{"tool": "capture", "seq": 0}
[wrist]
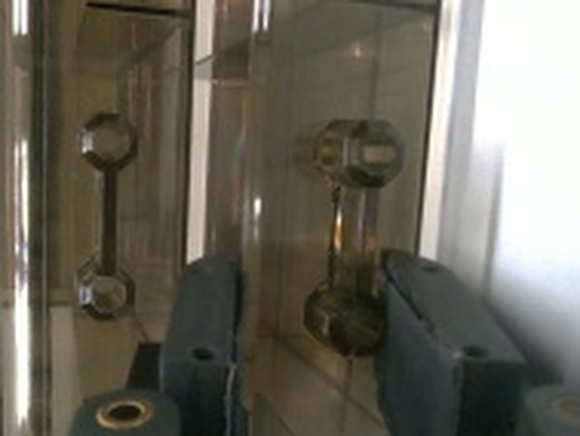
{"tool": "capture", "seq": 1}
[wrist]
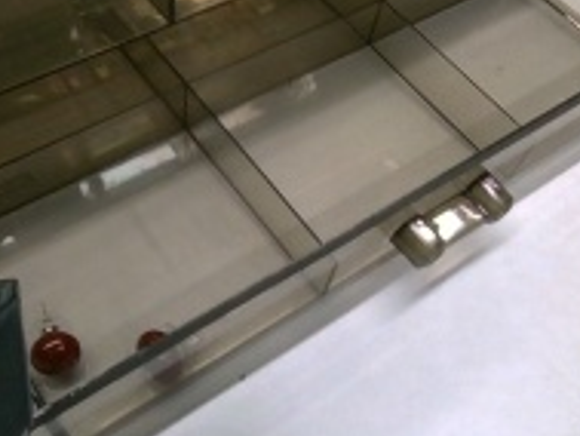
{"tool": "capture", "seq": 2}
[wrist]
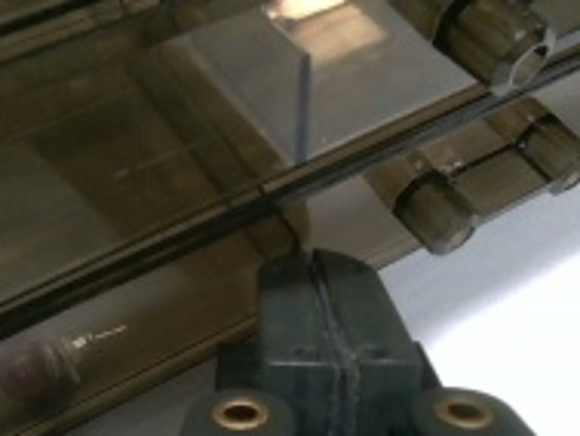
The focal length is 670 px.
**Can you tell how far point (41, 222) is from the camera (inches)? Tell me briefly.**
The camera is 2.8 in from point (41, 222).

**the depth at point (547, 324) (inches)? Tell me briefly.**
The depth is 4.8 in.

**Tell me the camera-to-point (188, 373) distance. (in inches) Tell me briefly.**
It's roughly 4.4 in from the lens.

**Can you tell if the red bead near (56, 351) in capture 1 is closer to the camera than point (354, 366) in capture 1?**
yes

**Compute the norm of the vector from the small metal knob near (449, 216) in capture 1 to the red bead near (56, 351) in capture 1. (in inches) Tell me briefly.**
Somewhere around 4.0 in.

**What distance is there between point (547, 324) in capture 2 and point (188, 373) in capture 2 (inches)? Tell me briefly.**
That's roughly 2.5 in.

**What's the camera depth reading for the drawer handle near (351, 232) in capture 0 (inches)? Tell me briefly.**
It's roughly 3.8 in from the lens.

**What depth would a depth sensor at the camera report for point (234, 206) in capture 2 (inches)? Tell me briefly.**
Roughly 3.5 in.

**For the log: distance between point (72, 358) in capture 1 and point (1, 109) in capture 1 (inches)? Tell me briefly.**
Roughly 2.4 in in a straight line.

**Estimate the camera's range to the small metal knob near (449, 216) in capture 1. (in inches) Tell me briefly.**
It's roughly 6.8 in from the lens.

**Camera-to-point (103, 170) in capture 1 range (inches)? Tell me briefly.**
Looks like 7.4 in.

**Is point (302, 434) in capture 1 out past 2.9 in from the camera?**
yes

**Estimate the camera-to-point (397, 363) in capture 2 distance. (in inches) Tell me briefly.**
Maybe 2.6 in.

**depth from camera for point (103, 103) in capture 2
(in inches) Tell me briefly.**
It's roughly 2.5 in from the lens.

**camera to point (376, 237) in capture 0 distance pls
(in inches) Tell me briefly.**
Point (376, 237) in capture 0 sits about 3.8 in away.

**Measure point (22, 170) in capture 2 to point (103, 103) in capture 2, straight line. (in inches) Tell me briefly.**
I'd say 0.4 in.

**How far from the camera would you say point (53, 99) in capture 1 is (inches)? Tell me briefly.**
I'd estimate 6.3 in.

